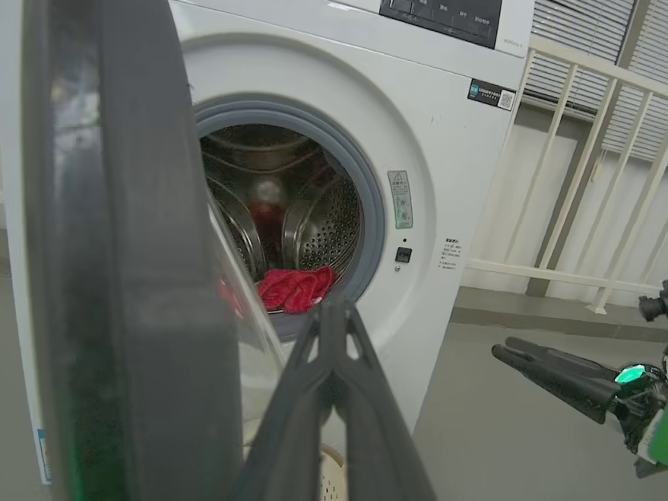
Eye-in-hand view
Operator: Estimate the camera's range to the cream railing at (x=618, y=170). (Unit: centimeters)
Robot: approximately 127.0 cm
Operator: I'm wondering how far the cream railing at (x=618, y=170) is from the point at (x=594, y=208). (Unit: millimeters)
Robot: approximately 153 mm
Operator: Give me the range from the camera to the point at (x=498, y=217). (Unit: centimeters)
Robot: approximately 141.8 cm
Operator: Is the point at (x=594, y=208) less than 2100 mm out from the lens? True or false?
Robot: true
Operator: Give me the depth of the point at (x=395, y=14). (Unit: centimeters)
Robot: approximately 39.3 cm
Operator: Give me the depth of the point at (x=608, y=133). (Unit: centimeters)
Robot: approximately 126.5 cm
